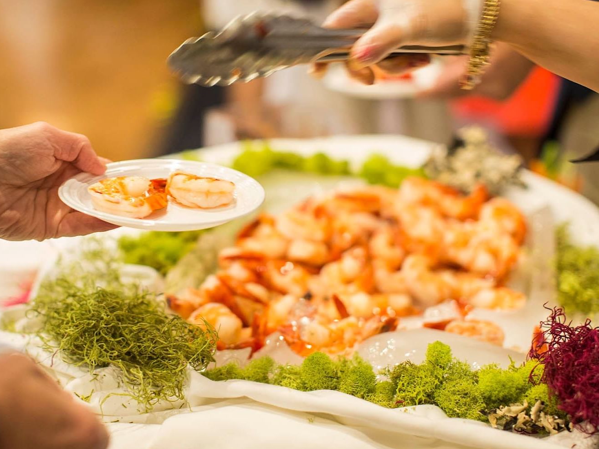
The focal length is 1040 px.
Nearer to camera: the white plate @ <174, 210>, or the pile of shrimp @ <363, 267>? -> the white plate
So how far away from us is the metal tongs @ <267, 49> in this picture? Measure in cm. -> 87.8 cm
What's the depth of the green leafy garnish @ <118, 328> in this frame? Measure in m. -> 0.917 m
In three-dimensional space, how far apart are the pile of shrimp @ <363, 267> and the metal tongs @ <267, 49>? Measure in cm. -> 30.8 cm
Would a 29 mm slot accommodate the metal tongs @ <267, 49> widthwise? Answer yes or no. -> no
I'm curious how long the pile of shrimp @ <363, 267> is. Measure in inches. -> 14.9 in
